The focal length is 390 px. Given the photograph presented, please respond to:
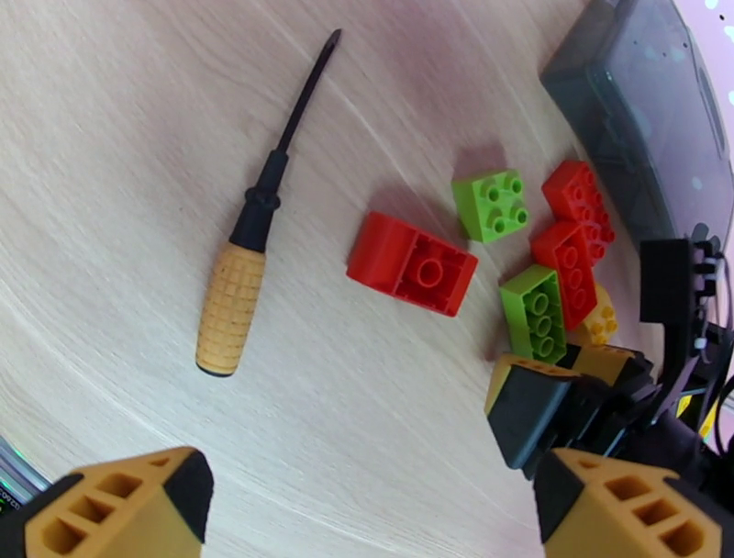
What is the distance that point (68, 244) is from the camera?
0.423 ft

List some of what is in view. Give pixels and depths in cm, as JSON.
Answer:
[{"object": "lime square brick", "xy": [492, 205], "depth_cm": 18.1}, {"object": "wooden-handled screwdriver", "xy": [243, 266], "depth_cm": 14.5}, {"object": "lime long brick", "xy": [535, 312], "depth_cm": 20.8}, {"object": "red brick", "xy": [412, 266], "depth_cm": 17.4}]

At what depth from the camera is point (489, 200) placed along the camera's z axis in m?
0.177

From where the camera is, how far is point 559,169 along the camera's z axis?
21.6 centimetres

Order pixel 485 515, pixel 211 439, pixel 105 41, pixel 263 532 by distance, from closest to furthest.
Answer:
pixel 105 41
pixel 211 439
pixel 263 532
pixel 485 515

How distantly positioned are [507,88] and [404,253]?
0.122 metres

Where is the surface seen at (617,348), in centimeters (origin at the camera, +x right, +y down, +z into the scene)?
(17.6, 4.3, 22.6)

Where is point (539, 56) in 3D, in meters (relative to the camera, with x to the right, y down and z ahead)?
(0.108, -0.147, 0.193)

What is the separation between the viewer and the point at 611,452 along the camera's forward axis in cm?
14.0

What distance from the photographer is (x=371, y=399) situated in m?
0.207

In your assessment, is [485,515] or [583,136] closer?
[583,136]

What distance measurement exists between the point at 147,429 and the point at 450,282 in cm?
17.2

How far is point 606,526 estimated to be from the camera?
56mm

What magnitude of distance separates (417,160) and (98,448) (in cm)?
22.9

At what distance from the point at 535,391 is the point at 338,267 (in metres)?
0.114

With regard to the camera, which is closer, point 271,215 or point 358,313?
point 271,215

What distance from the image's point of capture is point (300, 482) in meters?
0.205

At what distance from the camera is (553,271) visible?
206 millimetres
